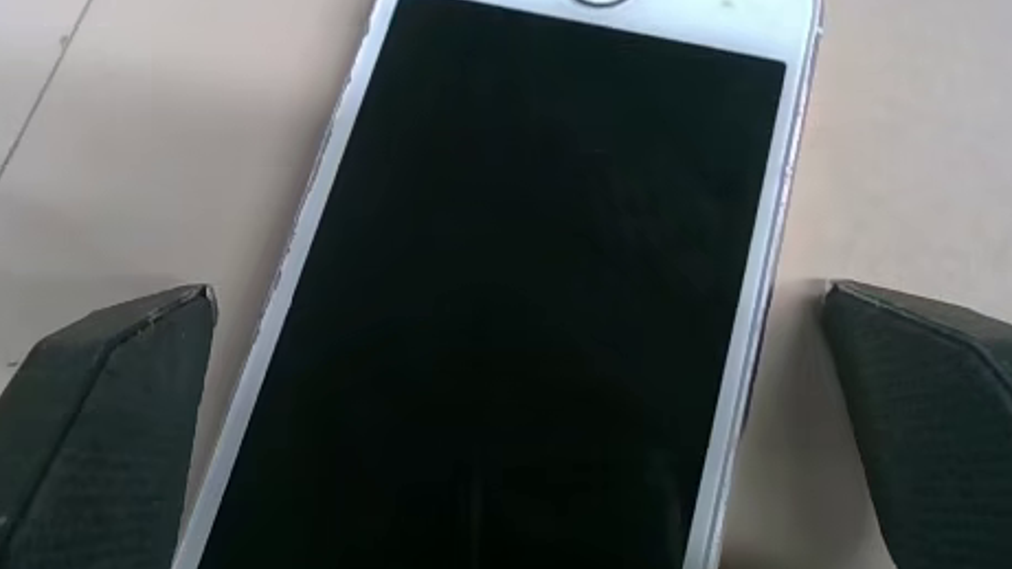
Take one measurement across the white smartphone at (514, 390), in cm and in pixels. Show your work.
Actual size ≈ 5.5 cm
Edges: (255, 339), (735, 435)
Size in pixels = sqrt((735 - 255)^2 + (435 - 339)^2) = 490 px
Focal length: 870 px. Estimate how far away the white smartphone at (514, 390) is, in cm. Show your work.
Distance = focal length * actual size / size in pixels = 870 * 5.5 / 490 = 9.8 cm
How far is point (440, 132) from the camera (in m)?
0.11
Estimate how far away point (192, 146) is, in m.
0.12
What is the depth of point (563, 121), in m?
0.11
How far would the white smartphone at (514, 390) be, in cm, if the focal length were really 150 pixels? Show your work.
Distance = focal length * actual size / size in pixels = 150 * 5.5 / 490 = 1.7 cm
